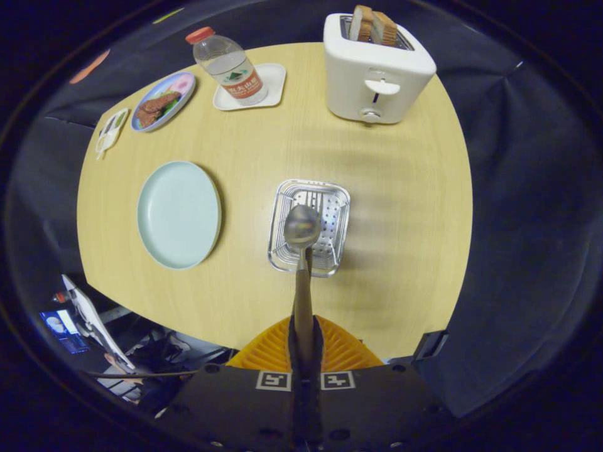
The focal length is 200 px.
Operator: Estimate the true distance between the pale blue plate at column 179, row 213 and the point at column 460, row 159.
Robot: Roughly 520 millimeters
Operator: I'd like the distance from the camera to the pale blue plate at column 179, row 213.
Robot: Roughly 314 millimeters
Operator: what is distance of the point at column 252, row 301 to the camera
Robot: Roughly 309 millimeters
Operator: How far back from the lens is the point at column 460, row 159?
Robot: Roughly 258 millimeters
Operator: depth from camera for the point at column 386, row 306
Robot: Roughly 277 millimeters
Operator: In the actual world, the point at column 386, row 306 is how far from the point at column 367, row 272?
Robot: Roughly 76 millimeters
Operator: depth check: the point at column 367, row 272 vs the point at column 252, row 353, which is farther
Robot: The point at column 367, row 272
